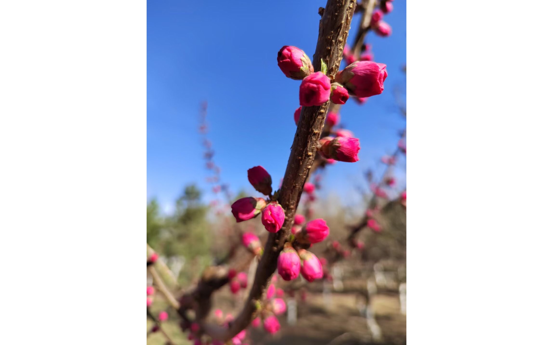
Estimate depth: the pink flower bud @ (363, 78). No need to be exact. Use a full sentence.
The estimated depth of the pink flower bud @ (363, 78) from the camera is 12 centimeters.
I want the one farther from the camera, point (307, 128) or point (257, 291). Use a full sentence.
Given point (307, 128) and point (257, 291), the farther one from the lens is point (257, 291).
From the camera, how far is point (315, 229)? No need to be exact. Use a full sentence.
The camera's distance to point (315, 229) comes out to 14 centimeters.
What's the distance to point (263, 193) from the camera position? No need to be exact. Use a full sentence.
The camera sees point (263, 193) at a depth of 14 centimeters.
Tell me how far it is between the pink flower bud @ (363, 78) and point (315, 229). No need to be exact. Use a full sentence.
The actual distance between the pink flower bud @ (363, 78) and point (315, 229) is close to 6 centimeters.
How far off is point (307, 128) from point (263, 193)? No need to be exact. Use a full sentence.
Measured in 3D, the distance from point (263, 193) to point (307, 128) is 3 centimeters.
